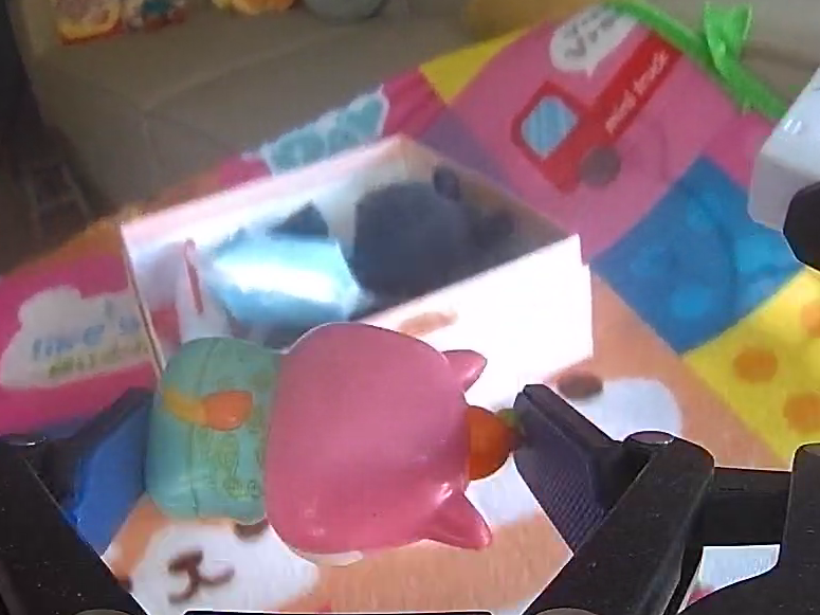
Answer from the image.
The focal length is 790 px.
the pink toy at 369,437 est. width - 3.4 cm.
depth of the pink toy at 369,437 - 12.6 cm.
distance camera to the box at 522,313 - 35.3 cm.
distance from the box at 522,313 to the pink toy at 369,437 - 24.1 cm.
